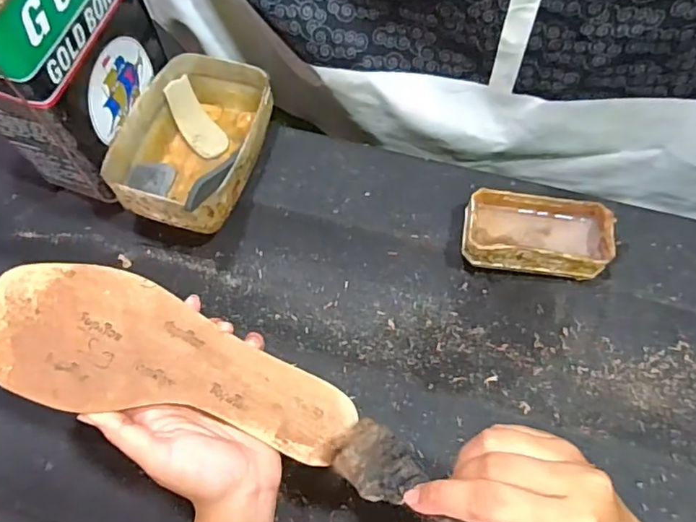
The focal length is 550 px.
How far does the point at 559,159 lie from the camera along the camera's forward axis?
805mm

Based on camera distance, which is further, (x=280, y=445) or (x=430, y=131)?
(x=430, y=131)

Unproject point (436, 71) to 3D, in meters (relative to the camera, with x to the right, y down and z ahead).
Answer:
(0.110, -0.238, 0.702)

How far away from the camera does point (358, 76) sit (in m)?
0.717

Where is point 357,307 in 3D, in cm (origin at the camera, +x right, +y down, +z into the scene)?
(0.9, 4.8, 55.1)

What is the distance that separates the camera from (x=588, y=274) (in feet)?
1.663

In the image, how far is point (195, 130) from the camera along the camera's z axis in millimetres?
594

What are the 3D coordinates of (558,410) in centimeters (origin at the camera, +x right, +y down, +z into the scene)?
(18.1, 13.0, 48.2)

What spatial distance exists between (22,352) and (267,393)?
0.148 m

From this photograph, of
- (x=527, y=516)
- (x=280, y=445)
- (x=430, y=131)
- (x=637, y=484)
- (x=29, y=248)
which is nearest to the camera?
(x=527, y=516)

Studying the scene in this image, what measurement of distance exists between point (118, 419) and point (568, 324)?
404 mm

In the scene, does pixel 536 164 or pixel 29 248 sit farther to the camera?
pixel 536 164

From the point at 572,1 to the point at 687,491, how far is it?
1.516 feet

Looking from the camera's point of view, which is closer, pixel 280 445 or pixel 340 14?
pixel 280 445

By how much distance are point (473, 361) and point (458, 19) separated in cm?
38.3

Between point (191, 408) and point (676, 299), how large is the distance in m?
0.436

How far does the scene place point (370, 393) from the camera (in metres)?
0.479

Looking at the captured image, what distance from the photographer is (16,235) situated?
58.3 cm

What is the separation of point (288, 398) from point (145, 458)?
9.3 centimetres

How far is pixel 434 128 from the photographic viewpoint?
2.522ft

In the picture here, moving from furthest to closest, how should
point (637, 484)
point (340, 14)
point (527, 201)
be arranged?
1. point (340, 14)
2. point (527, 201)
3. point (637, 484)

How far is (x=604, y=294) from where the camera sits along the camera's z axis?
524 millimetres

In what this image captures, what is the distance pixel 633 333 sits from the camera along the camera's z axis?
51.9 cm
